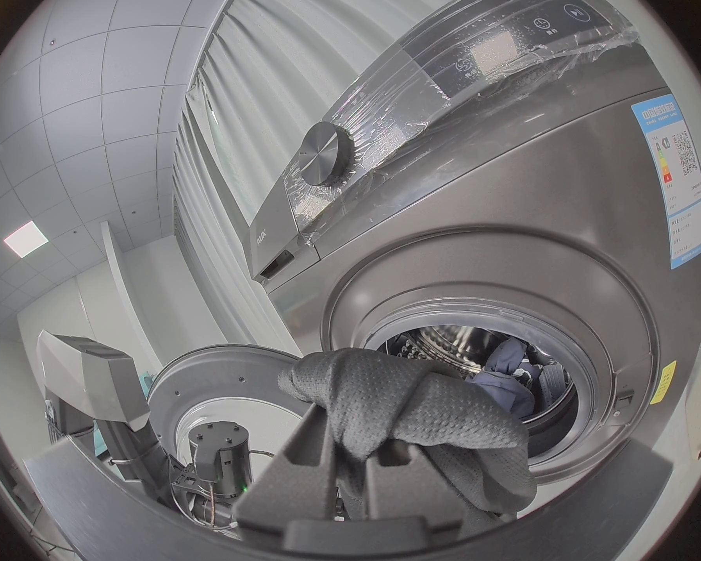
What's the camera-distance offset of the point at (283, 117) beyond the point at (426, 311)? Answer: 60.0 centimetres.
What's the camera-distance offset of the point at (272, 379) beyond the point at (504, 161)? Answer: 19.0 centimetres.
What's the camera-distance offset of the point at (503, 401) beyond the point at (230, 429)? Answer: 12.5 centimetres.
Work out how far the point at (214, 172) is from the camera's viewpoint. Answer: 116.4 centimetres.
